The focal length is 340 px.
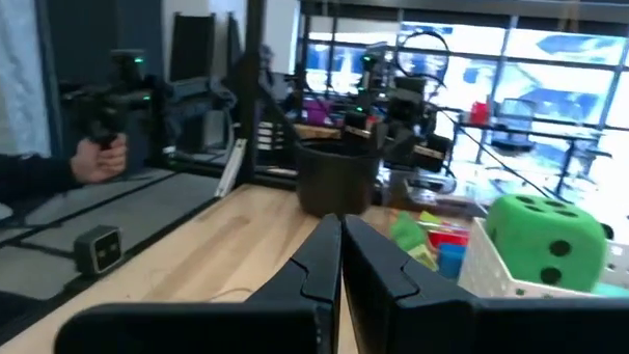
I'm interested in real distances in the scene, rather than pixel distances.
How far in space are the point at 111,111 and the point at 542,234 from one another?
771 millimetres

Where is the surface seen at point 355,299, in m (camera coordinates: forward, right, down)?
(0.086, 0.010, 0.031)

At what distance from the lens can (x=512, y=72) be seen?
12.216 feet

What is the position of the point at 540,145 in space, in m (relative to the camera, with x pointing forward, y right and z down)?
(3.645, 2.461, -0.340)

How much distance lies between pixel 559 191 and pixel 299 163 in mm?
4056

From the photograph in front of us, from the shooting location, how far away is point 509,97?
376.2 centimetres

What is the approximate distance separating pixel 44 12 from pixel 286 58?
1969 millimetres

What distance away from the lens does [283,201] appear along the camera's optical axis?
2.391 ft

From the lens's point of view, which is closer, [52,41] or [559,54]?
[52,41]

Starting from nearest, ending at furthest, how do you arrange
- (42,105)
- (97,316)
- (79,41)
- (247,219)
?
(97,316) → (247,219) → (42,105) → (79,41)

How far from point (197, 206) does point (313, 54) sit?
320.4 cm

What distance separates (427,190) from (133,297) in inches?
24.49

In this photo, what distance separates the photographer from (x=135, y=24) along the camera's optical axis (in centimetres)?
269.1

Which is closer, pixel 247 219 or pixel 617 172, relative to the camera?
pixel 247 219

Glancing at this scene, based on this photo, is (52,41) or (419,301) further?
(52,41)

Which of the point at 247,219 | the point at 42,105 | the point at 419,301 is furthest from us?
the point at 42,105

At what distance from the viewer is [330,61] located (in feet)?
11.589

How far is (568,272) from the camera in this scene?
0.288 meters

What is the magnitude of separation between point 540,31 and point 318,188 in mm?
4152

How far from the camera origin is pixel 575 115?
3650 mm

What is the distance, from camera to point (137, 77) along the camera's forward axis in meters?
0.752

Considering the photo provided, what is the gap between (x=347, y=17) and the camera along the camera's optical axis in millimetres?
3894

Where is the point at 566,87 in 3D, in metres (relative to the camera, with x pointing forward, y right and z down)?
(3.634, 2.743, -0.973)
